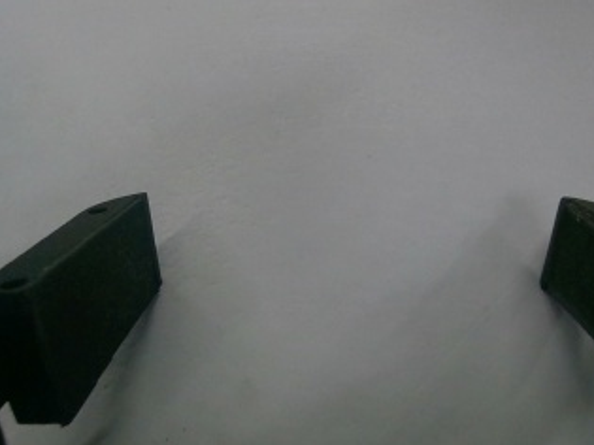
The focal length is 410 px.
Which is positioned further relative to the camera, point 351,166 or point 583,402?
point 351,166

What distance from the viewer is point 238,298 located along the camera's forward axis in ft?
0.32

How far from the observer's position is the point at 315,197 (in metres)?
0.11

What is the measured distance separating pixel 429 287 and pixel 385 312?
0.01m

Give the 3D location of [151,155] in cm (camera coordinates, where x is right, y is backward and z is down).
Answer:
(-4.0, -11.5, -1.8)

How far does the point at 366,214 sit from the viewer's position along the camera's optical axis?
0.11 metres

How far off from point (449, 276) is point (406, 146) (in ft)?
0.13

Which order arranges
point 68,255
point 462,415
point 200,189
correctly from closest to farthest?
point 68,255 → point 462,415 → point 200,189

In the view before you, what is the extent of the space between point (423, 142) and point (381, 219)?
2.8cm

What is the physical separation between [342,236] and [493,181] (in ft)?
0.15

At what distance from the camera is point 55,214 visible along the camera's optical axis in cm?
10.8

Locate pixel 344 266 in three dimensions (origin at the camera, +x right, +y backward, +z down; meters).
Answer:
(0.012, -0.100, 0.011)

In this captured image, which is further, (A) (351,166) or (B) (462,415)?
(A) (351,166)

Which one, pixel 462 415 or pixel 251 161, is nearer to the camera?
pixel 462 415

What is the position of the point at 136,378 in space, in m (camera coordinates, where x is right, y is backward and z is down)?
(-0.035, -0.091, 0.034)

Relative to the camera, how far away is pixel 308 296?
0.10 m

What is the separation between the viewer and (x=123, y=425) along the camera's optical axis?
0.284ft

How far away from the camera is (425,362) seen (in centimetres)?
9.0

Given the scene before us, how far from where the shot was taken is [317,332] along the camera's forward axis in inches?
3.68

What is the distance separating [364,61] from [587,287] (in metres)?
0.09

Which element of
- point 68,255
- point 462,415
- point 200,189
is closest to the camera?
point 68,255

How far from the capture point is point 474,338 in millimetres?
92

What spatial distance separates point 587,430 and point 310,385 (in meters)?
0.06
